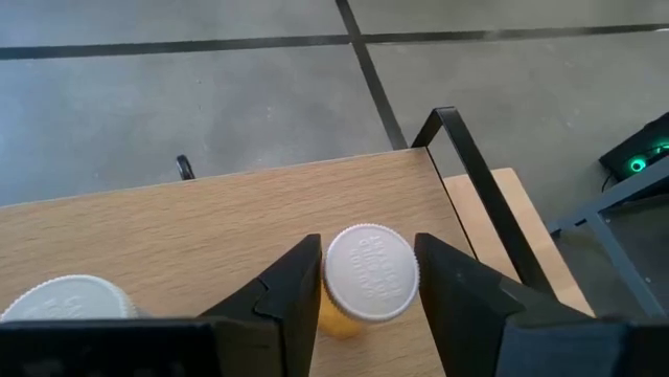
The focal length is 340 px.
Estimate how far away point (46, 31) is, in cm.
149.3
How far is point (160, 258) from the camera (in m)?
0.141
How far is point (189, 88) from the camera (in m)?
1.469
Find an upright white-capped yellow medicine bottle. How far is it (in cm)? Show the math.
Location: (367, 274)
Opposite edges: (367, 323), (374, 224)
Size in the image = sqrt((374 - 367)^2 + (323 - 224)^2) = 99 px
Physical size ≈ 2.7 cm
Distance = focal length * physical size / size in the image = 340 * 2.7 / 99 = 9.3 cm
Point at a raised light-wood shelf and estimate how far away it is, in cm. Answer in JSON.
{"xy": [209, 225], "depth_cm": 15.1}
